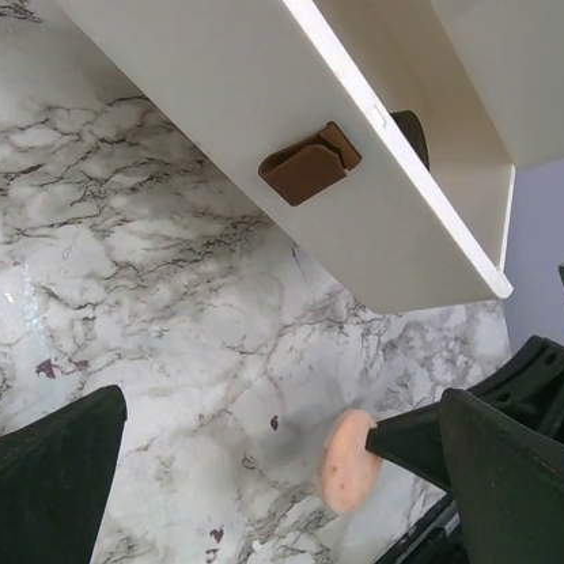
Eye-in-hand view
gripper has to go right for the drawer at pixel (250, 75)?
Answer: no
From this vantage point, how far off is the drawer at pixel (250, 75)? Round it. Say it as you would aloud.
Answer: seven inches
